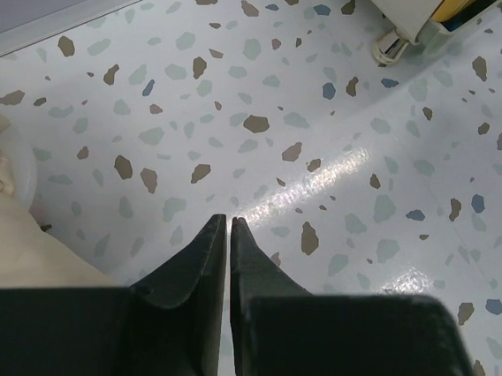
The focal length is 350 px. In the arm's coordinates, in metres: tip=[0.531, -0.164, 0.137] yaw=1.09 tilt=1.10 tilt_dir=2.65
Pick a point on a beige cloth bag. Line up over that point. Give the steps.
Beige cloth bag: at (5, 251)
Spot straight below the gripper: (229, 238)
Gap right in the picture: about -0.087 m
Gap up in the picture: about -0.013 m
Picture right, in the arm's axes = (cos(yaw), sin(yaw)) = (cos(1.09), sin(1.09)) = (0.462, 0.887)
Picture up, in the arm's axes = (-sin(yaw), cos(yaw)) = (-0.887, 0.462)
Move = gap right * picture right + gap up * picture up = -0.087 * (0.462, 0.887) + (-0.013) * (-0.887, 0.462) = (-0.029, -0.083) m
Goal = tip + move = (0.531, -0.164) + (-0.029, -0.083) = (0.502, -0.247) m
Length of the move = sqrt((-0.029)^2 + (-0.083)^2) = 0.088 m
Lined up already (within 0.02 m)? 0.088 >= 0.02, so no
